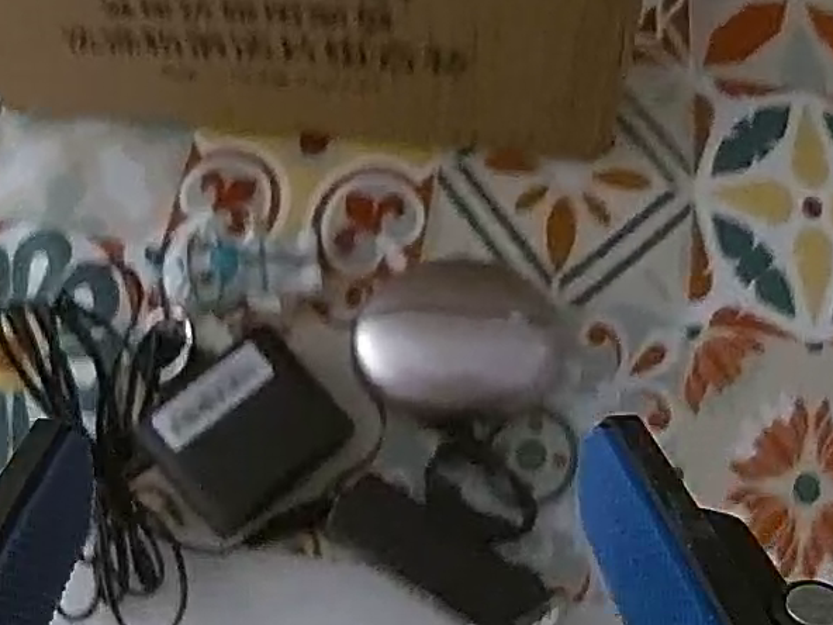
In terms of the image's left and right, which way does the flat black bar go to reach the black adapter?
left

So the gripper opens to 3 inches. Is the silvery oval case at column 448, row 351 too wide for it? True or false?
False.

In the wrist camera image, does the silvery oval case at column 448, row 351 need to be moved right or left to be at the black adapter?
left

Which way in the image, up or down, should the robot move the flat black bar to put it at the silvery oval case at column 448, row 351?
up

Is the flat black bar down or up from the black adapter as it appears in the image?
down

